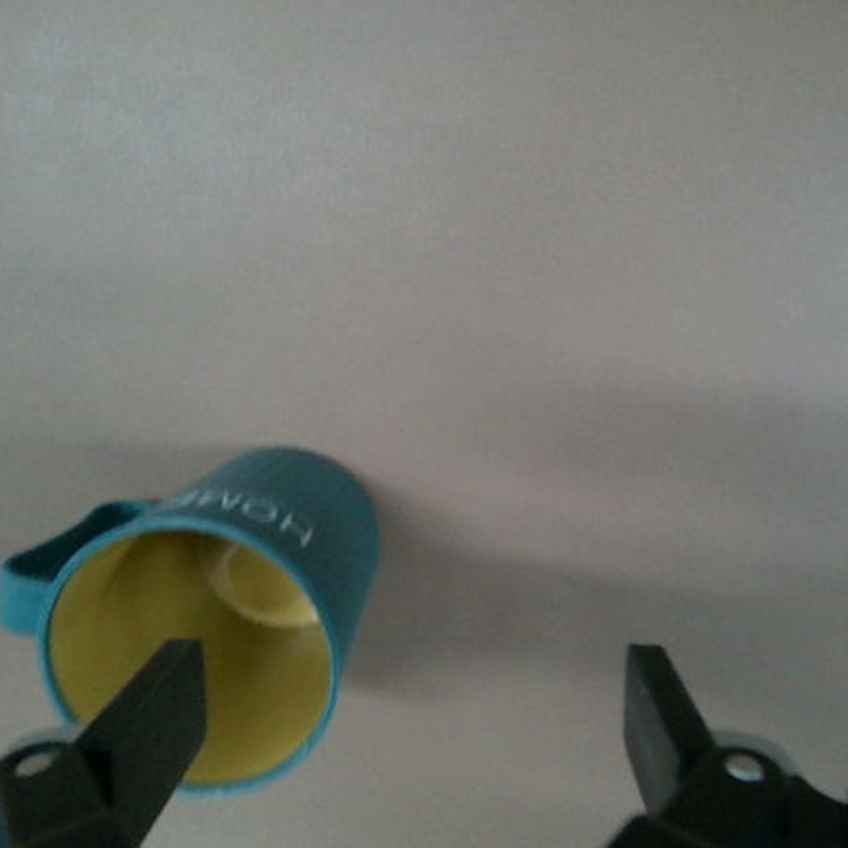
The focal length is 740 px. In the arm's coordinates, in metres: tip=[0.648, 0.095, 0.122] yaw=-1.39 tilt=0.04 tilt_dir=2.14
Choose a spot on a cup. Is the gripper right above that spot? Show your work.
Cup: at (277, 531)
Going straight down, the gripper lands at: (450, 508)
Offset right in the picture ~ -0.044 m
Offset up in the picture ~ 0.016 m (measured in the arm's xy plane; from this camera angle, the point appears below the landing spot)
Picture right, in the arm's axes = (cos(yaw), sin(yaw)) = (cos(-1.39), sin(-1.39)) = (0.180, -0.984)
Picture up, in the arm's axes = (-sin(yaw), cos(yaw)) = (0.984, 0.180)
Move = offset right * picture right + offset up * picture up = -0.044 * (0.180, -0.984) + 0.016 * (0.984, 0.180) = (0.008, 0.046) m
Target = tip + move = (0.648, 0.095) + (0.008, 0.046) = (0.656, 0.141) m
Distance to move = sqrt(0.008**2 + 0.046**2) = 0.047 m
Lined up (within 0.02 m)? 0.047 >= 0.02, so no
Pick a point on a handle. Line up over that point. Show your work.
Handle: at (27, 575)
Going straight down, the gripper lands at: (450, 508)
Offset right in the picture ~ -0.121 m
Offset up in the picture ~ 0.000 m
Picture right, in the arm's axes = (cos(yaw), sin(yaw)) = (cos(-1.39), sin(-1.39)) = (0.180, -0.984)
Picture up, in the arm's axes = (-sin(yaw), cos(yaw)) = (0.984, 0.180)
Move = offset right * picture right + offset up * picture up = -0.121 * (0.180, -0.984) + 0.000 * (0.984, 0.180) = (-0.022, 0.119) m
Target = tip + move = (0.648, 0.095) + (-0.022, 0.119) = (0.626, 0.214) m
Distance to move = sqrt((-0.022)**2 + 0.119**2) = 0.121 m
Lined up before the move (within 0.02 m)? 0.121 >= 0.02, so no
